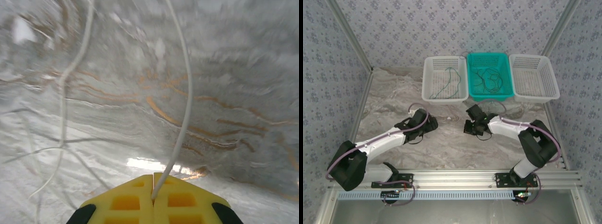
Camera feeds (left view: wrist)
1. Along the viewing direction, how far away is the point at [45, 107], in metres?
0.138 m
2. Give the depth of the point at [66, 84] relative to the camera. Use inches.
4.9 in
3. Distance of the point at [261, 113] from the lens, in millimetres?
85 mm
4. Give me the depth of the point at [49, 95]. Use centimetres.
13.4 cm
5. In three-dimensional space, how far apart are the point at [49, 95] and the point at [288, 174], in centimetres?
15.2 cm
